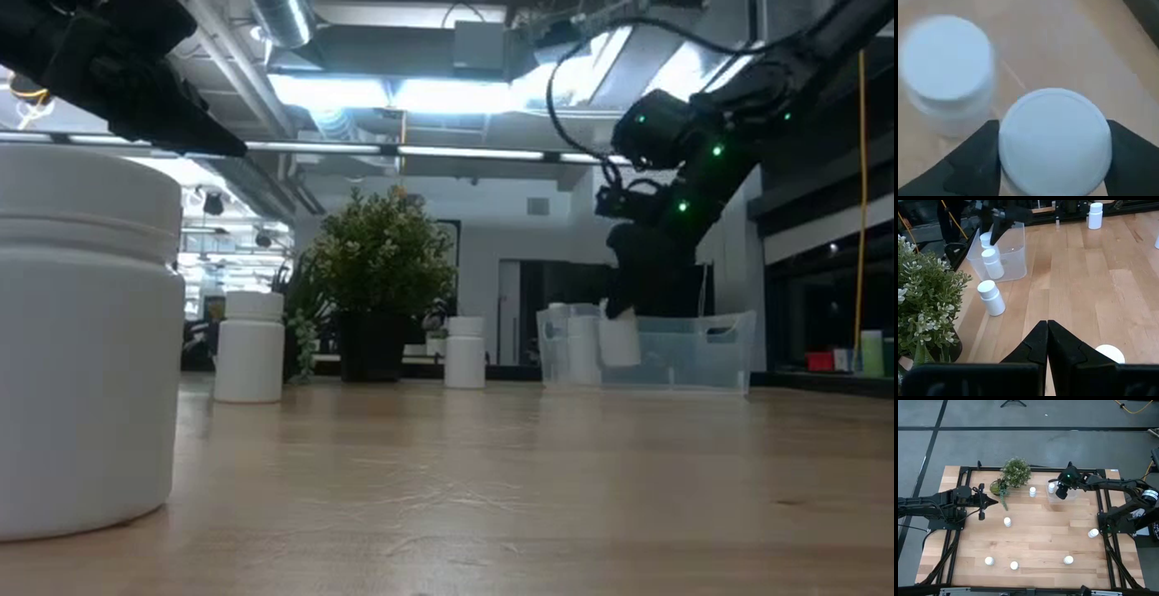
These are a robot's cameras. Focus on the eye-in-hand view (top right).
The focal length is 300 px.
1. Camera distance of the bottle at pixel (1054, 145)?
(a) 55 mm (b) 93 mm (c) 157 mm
b
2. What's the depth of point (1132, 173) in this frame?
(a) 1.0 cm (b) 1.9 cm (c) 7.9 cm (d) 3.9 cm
c
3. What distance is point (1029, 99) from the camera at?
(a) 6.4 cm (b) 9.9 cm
b
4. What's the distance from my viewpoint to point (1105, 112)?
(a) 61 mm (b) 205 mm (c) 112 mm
b
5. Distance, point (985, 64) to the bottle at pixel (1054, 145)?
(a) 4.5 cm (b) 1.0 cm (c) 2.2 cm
a
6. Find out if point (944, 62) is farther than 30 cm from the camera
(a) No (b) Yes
a
